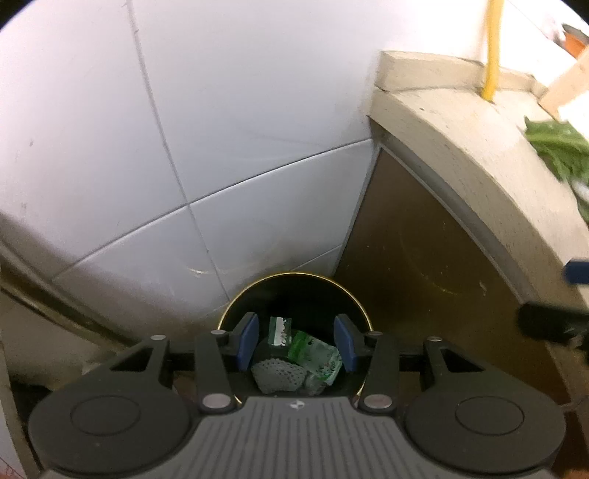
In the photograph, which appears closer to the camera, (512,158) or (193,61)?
(193,61)

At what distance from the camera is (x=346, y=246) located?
510 millimetres

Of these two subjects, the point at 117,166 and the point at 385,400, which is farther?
the point at 117,166

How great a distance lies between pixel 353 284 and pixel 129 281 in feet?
1.386

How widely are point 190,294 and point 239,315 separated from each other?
0.093m

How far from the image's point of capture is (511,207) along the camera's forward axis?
0.171 meters

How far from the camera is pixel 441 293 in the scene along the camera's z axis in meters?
0.326

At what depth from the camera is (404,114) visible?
229 mm

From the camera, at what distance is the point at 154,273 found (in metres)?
0.289

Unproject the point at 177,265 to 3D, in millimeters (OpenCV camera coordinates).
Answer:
(-140, 12, 305)

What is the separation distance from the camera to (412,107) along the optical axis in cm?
22.0

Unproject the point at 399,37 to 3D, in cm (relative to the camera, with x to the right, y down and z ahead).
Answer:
(10.2, -21.5, 19.4)

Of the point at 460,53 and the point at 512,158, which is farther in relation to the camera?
the point at 460,53

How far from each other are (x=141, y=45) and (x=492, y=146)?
30.3 cm

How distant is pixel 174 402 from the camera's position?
55 mm

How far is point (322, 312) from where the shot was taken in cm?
50.4

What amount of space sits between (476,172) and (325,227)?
0.262m
